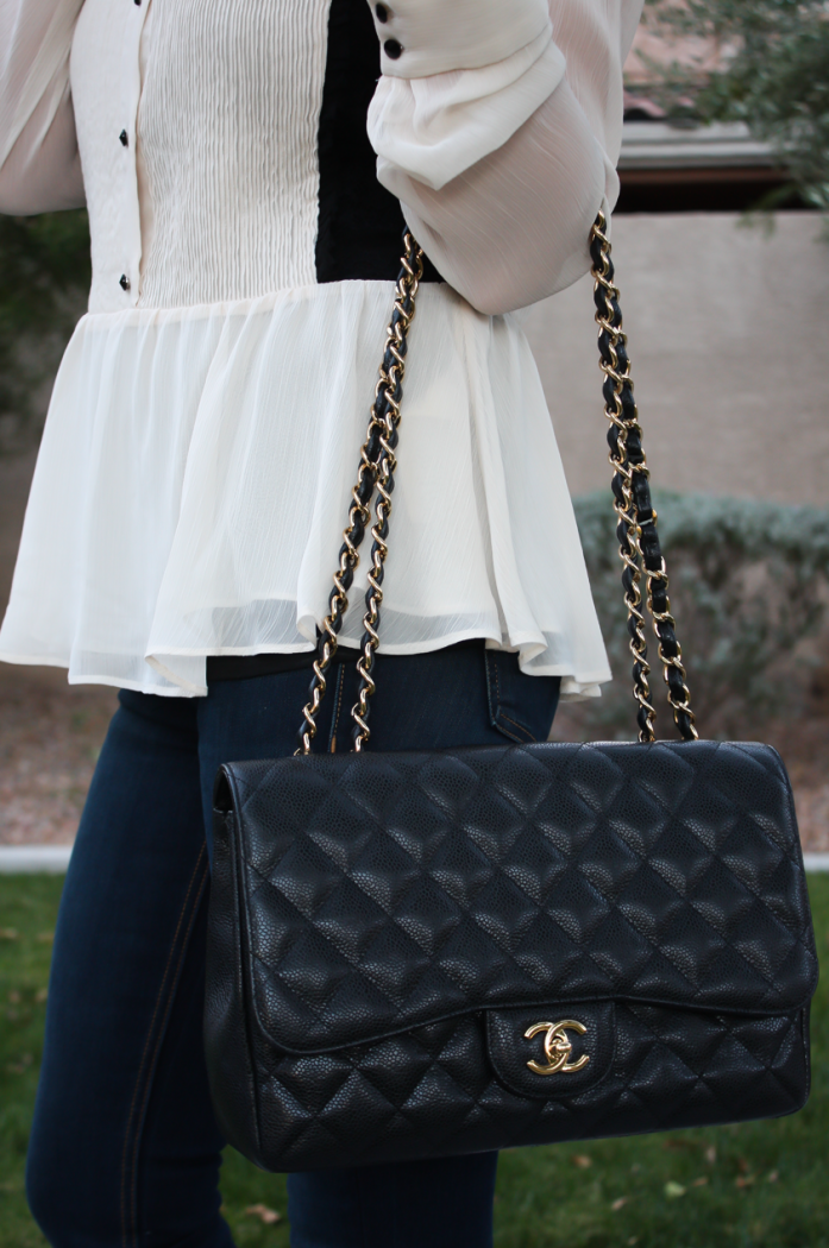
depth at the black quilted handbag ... 0.923 m
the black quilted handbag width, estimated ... 0.326 m
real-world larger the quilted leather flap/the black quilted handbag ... the black quilted handbag
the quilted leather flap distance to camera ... 0.927 m
